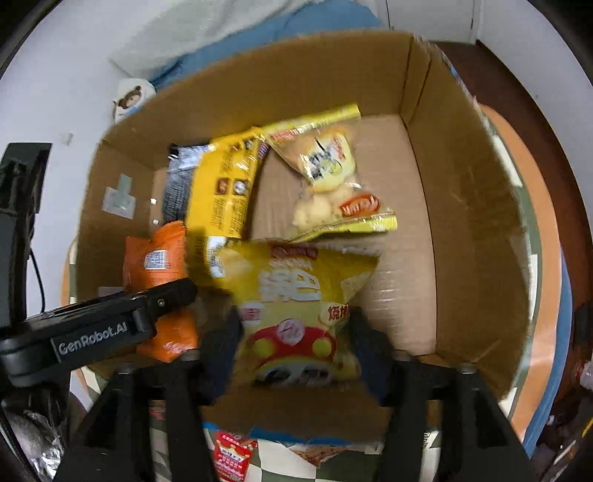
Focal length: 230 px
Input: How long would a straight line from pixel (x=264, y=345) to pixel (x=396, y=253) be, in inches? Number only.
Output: 4.9
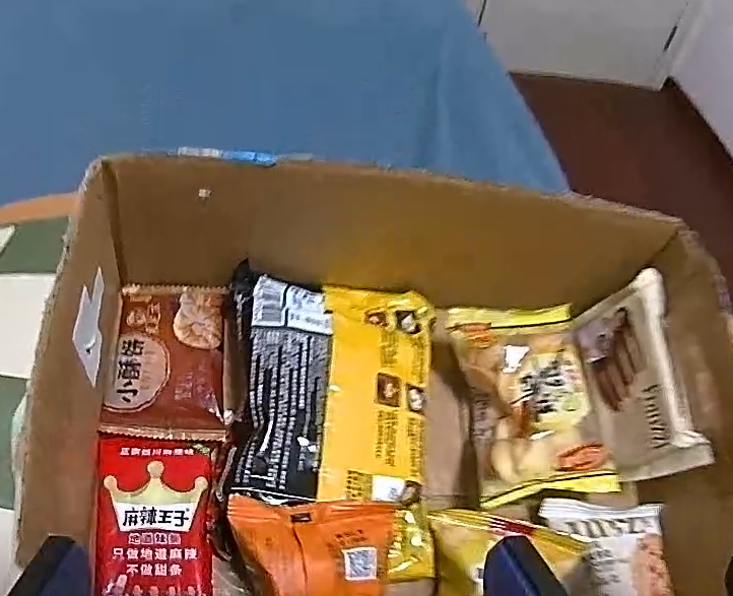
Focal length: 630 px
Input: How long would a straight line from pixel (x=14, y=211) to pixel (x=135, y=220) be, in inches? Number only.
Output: 6.9
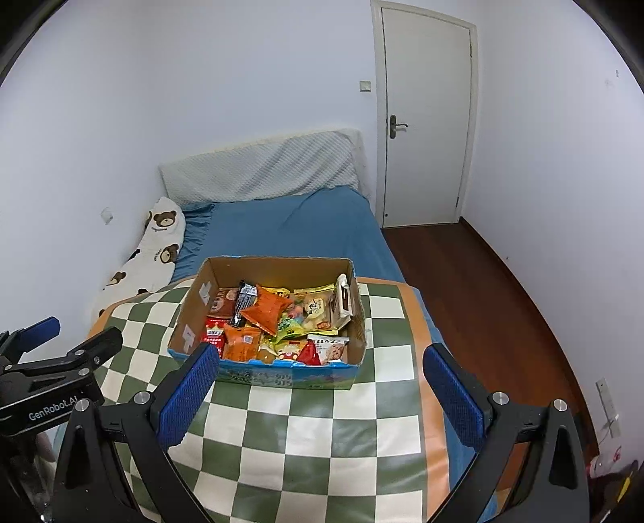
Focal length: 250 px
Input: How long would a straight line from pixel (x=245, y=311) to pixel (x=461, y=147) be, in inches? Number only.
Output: 82.5
